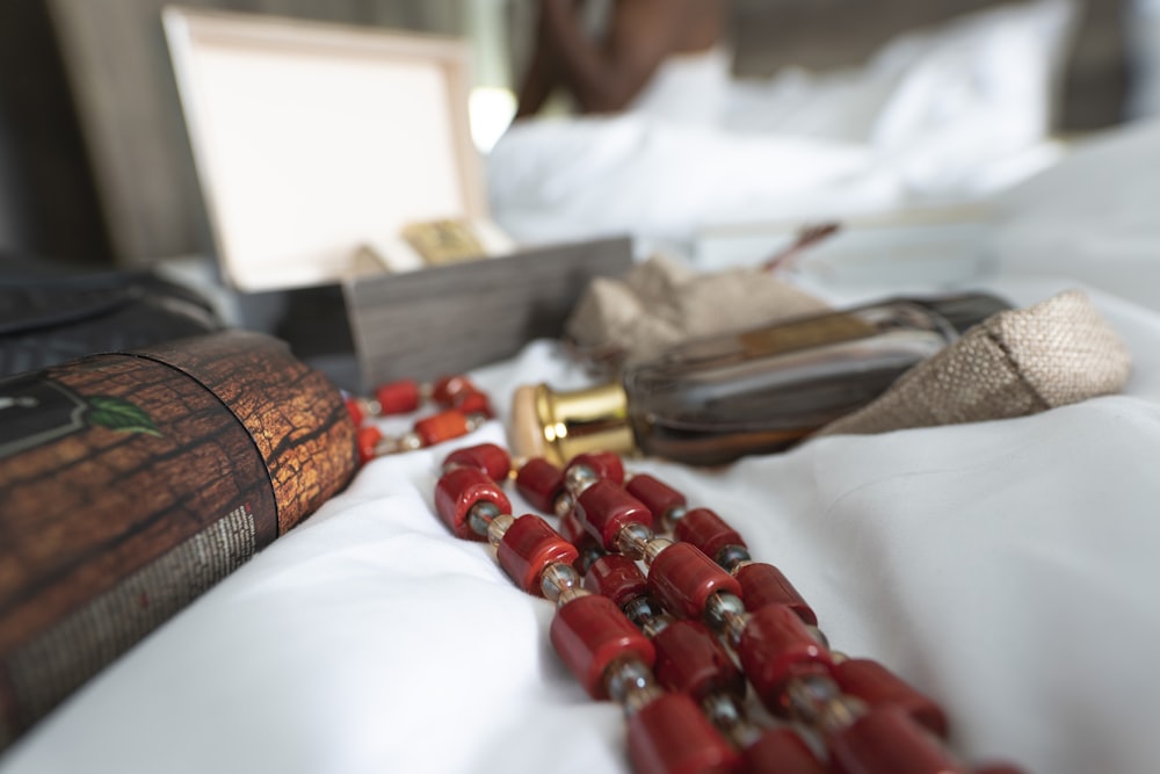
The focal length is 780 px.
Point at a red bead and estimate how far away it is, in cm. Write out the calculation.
Position in the image: (778, 653)
Opposite edges: (770, 605), (783, 710)
Apparent size = sqrt((783 - 770)^2 + (710 - 605)^2) = 106 px
Actual size: about 1.6 cm
Distance = focal length * actual size / apparent size = 780 * 1.6 / 106 = 11.8 cm
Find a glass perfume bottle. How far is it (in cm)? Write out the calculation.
Position in the image: (745, 384)
Opposite edges: (515, 447), (1006, 308)
Apparent size = sqrt((1006 - 515)^2 + (447 - 308)^2) = 510 px
Actual size: about 12.5 cm
Distance = focal length * actual size / apparent size = 780 * 12.5 / 510 = 19.1 cm
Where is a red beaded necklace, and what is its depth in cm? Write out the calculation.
Position in the image: (410, 400)
Opposite edges: (355, 426), (490, 400)
Apparent size = sqrt((490 - 355)^2 + (426 - 400)^2) = 137 px
Actual size: about 4.1 cm
Distance = focal length * actual size / apparent size = 780 * 4.1 / 137 = 23.3 cm
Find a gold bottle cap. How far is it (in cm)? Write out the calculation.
Position in the image: (570, 421)
Opposite edges: (512, 424), (628, 420)
Apparent size = sqrt((628 - 512)^2 + (424 - 420)^2) = 116 px
Actual size: about 3.0 cm
Distance = focal length * actual size / apparent size = 780 * 3.0 / 116 = 20.2 cm
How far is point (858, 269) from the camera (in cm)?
32.7
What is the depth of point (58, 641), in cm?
10.7
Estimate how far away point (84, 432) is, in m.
0.12
